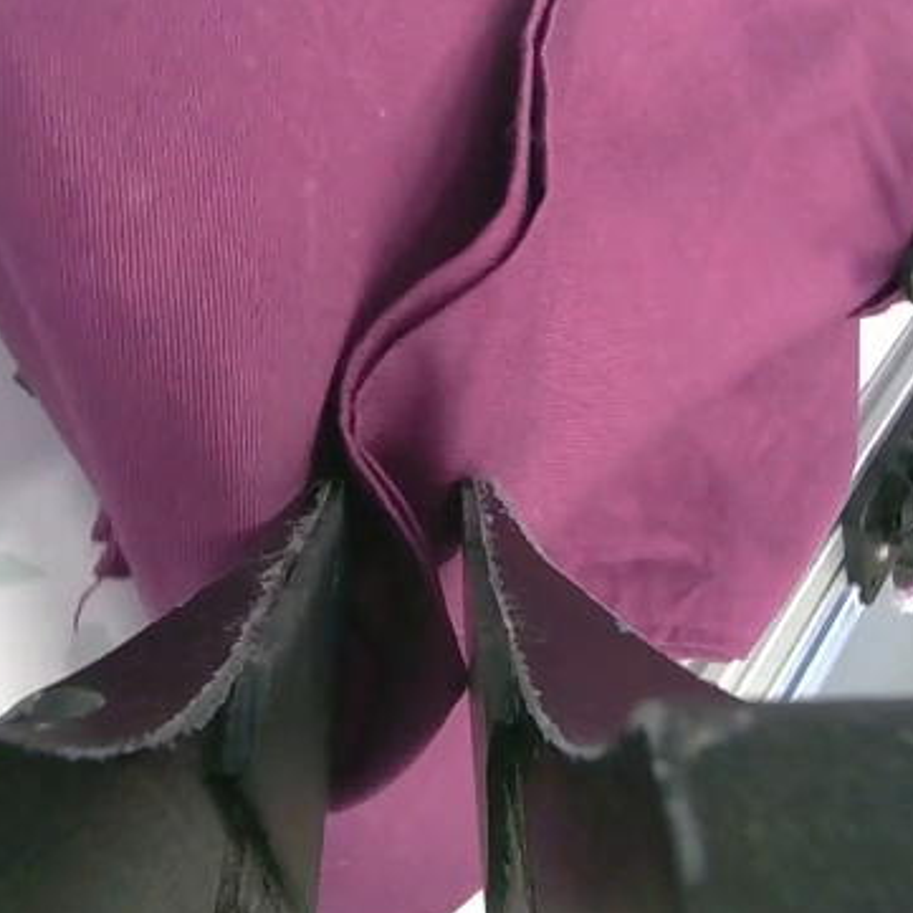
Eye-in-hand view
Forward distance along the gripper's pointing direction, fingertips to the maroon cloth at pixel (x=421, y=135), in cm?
roughly 4.4 centimeters
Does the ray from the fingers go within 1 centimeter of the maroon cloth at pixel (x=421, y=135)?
no
